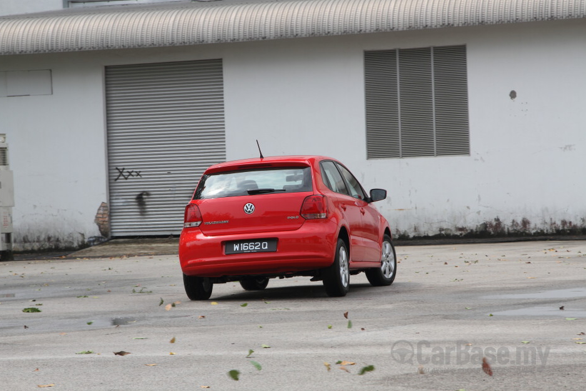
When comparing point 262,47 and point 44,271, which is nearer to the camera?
point 44,271

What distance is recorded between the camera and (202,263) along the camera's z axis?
1987 centimetres

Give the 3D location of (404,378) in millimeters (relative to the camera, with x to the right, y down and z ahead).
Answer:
(650, 1060, 10657)

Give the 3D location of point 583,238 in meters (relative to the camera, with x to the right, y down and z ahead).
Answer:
(6.26, 0.93, 39.55)

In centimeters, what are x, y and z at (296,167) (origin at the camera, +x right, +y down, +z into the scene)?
(4, -31, 2038)

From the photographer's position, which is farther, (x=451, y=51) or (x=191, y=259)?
(x=451, y=51)

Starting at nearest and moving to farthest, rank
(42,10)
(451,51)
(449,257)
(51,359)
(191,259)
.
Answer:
(51,359) → (191,259) → (449,257) → (451,51) → (42,10)

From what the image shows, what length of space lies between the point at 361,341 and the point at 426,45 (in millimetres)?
30536

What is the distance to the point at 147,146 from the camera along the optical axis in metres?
46.5

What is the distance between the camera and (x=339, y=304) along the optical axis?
1861 centimetres

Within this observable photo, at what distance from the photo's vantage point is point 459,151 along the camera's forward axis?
1699 inches

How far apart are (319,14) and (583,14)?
640cm

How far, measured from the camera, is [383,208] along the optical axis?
43636mm

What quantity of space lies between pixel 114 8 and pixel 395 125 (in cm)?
1200

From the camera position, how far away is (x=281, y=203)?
19789 mm

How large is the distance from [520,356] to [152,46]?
33.3m

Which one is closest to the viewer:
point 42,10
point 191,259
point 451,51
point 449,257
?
point 191,259

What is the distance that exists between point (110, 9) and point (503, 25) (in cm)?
1357

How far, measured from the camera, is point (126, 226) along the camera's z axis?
4693 cm

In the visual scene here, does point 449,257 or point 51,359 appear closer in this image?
point 51,359

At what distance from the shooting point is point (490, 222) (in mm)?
42476

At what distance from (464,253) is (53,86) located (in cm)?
1629

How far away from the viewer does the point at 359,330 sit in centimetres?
1465
